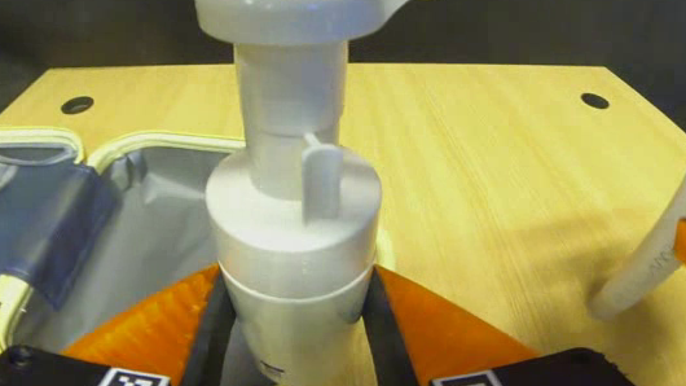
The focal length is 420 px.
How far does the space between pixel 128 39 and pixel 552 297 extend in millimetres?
732

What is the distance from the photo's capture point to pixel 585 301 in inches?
13.74

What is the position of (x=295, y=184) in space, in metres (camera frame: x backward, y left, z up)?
(-0.099, 0.011, 0.002)

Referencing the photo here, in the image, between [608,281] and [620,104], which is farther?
[620,104]

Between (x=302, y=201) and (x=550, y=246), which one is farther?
(x=550, y=246)

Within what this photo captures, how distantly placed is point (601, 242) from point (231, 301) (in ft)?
1.39

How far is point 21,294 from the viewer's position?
0.777 feet

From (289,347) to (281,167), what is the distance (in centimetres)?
8.4

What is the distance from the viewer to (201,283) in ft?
0.45

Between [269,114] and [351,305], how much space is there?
7.9 centimetres

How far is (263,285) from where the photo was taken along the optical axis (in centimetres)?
11.3

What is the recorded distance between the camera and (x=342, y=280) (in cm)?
11.4

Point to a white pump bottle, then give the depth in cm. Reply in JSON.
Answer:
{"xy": [290, 237], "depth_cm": 10.0}

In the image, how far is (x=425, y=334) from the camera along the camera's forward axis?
0.367ft

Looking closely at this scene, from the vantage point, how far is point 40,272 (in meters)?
0.27

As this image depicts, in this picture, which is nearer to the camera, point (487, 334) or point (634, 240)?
point (487, 334)

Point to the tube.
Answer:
(656,251)

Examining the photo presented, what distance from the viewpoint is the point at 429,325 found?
0.383 feet

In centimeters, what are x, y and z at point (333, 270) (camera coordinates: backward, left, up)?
(-10.9, 0.2, -2.3)
